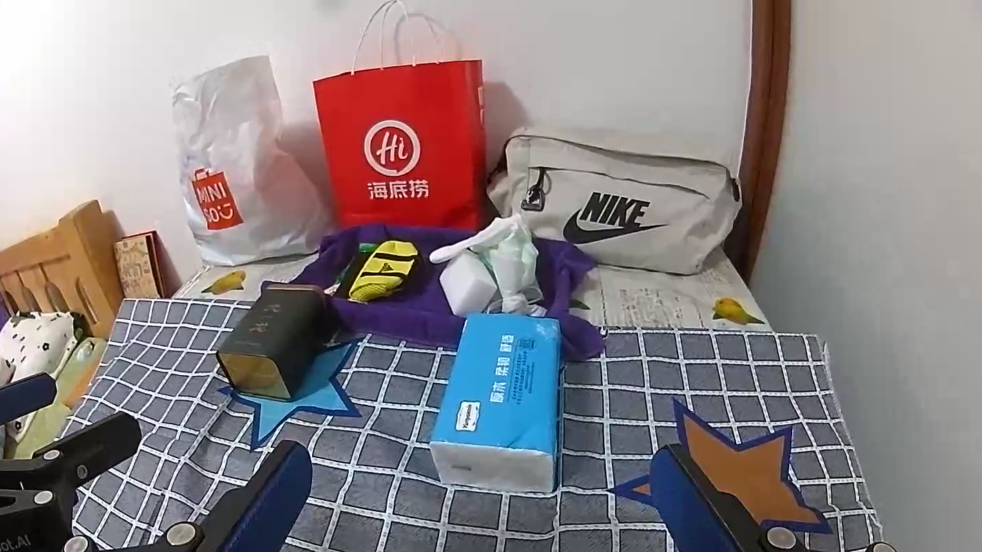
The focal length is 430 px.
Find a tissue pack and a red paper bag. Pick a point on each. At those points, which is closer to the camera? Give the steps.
Tissue pack: at (493, 437), depth ≈ 29.0 cm
Red paper bag: at (401, 128), depth ≈ 54.5 cm
Depths: 29.0 < 54.5
Answer: tissue pack
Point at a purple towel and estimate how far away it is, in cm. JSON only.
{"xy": [416, 313], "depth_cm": 44.2}
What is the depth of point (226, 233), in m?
0.57
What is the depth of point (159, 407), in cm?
38.2
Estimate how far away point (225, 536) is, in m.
0.07
